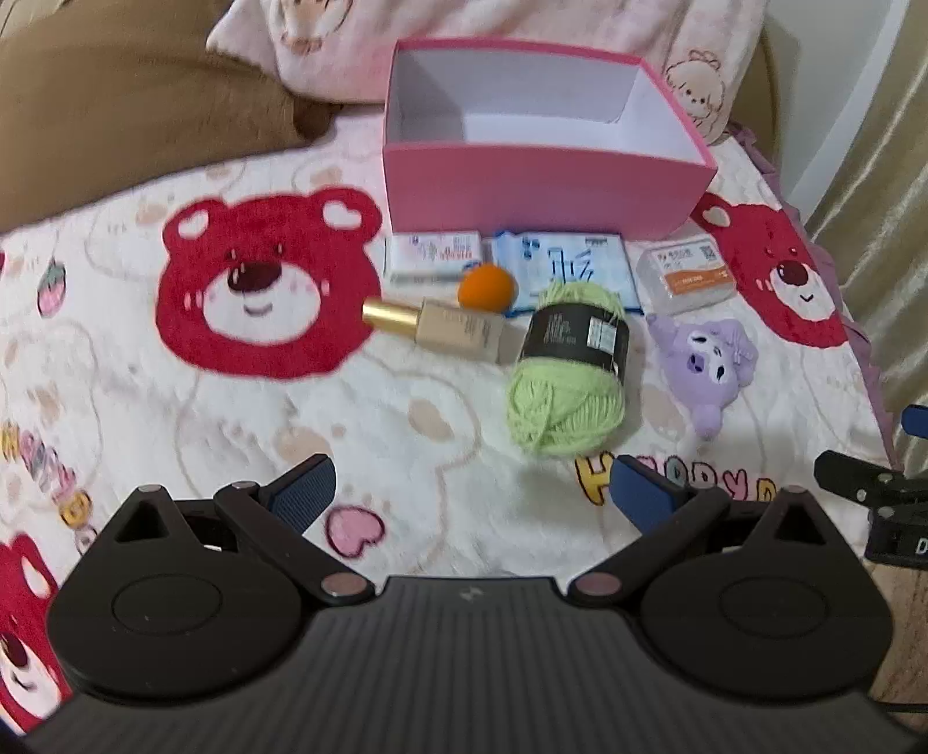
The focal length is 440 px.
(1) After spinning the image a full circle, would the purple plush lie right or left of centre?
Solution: right
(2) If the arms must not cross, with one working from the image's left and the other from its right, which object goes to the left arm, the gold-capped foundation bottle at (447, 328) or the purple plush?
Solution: the gold-capped foundation bottle
